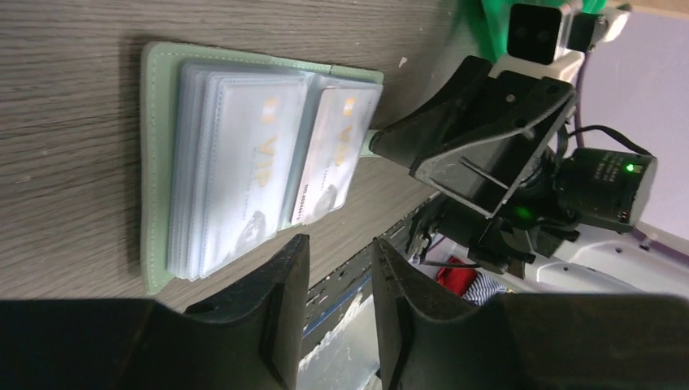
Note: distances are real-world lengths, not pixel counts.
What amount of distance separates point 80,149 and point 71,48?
32 millimetres

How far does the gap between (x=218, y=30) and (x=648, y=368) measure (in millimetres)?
149

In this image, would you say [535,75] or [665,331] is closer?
[665,331]

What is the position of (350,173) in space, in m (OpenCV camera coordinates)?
(0.004, -0.017, 0.246)

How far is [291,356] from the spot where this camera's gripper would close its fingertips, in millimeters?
52

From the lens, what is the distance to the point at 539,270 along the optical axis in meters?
0.439

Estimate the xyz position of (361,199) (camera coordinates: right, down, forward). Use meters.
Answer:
(0.015, 0.002, 0.309)

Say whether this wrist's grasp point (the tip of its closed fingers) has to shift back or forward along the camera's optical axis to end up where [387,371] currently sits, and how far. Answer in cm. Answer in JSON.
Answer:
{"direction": "back", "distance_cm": 4.5}

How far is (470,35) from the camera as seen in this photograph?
1.094 feet

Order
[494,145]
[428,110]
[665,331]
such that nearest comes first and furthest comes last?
[665,331], [494,145], [428,110]

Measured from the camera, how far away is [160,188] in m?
0.141

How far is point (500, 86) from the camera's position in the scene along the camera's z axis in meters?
0.262

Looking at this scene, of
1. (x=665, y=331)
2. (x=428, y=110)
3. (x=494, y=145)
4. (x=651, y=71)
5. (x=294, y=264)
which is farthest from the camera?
(x=651, y=71)

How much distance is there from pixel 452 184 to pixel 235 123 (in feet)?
0.479

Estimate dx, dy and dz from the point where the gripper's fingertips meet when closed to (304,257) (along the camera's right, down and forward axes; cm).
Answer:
(-1.3, 0.5, -1.3)

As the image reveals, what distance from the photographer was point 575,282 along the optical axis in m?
0.421

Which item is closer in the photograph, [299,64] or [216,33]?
[216,33]

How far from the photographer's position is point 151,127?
127 millimetres

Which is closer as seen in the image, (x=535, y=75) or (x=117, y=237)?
(x=117, y=237)

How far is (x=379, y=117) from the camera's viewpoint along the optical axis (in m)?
0.266

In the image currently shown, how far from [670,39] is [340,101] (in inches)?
24.70

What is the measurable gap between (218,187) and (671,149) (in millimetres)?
727

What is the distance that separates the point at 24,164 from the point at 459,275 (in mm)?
841

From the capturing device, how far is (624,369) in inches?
1.17

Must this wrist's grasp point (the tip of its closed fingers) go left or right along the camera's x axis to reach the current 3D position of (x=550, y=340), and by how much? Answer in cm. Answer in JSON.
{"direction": "right", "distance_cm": 2.1}

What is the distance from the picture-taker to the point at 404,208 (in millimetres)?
420

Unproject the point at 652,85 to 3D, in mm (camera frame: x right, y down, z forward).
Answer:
(495, -180, 559)
